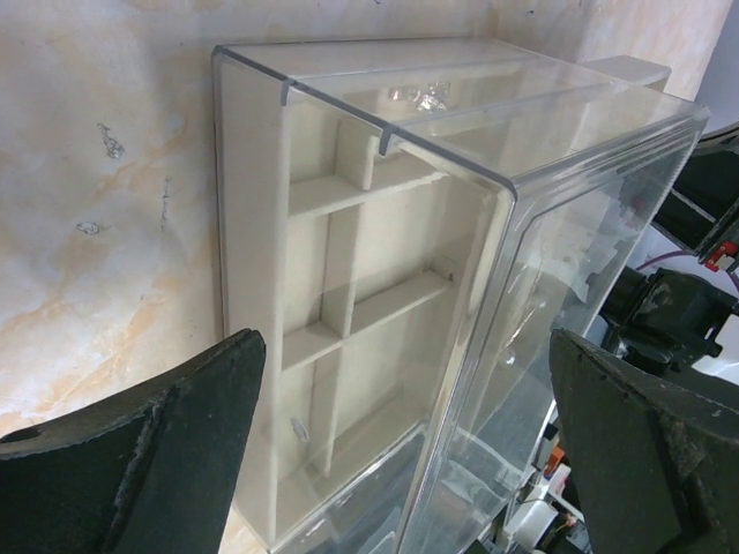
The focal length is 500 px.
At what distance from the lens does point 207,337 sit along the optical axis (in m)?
0.201

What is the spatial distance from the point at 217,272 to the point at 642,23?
0.358 meters

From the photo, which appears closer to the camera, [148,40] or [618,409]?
[618,409]

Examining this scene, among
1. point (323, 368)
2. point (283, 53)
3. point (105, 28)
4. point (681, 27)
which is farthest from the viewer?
point (681, 27)

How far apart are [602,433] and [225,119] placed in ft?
0.431

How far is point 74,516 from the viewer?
0.221 ft

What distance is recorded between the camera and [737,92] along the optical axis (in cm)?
60.4

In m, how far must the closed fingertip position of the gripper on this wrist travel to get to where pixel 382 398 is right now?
0.184

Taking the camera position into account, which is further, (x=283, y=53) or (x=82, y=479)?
(x=283, y=53)

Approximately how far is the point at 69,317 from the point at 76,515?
10.4 cm

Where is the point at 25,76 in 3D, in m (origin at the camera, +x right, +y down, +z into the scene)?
(-0.078, -0.046, 0.119)

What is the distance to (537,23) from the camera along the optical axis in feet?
0.834

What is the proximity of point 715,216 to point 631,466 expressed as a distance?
0.237 metres

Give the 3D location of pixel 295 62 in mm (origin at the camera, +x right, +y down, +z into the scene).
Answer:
(-21, -60, 141)

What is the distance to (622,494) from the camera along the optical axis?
0.095 metres

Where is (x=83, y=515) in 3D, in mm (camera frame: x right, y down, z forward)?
(-38, 32, 69)

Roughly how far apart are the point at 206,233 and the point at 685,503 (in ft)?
0.509

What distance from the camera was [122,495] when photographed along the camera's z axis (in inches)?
3.08

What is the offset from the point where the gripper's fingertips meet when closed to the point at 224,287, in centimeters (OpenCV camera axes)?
(-6.4, -1.5, 4.1)

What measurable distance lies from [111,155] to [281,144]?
0.156ft

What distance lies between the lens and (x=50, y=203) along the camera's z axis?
0.136 metres

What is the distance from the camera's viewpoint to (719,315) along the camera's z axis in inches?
17.68

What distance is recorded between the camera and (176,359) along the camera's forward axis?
0.196 metres

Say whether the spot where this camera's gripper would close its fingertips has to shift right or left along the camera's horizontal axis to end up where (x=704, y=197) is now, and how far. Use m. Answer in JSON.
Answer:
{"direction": "right", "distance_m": 0.179}

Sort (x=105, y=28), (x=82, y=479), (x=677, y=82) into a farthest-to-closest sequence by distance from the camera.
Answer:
1. (x=677, y=82)
2. (x=105, y=28)
3. (x=82, y=479)

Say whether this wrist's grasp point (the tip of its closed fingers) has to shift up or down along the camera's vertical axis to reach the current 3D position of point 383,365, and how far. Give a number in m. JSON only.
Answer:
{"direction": "down", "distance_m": 0.034}

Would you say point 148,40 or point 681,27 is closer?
point 148,40
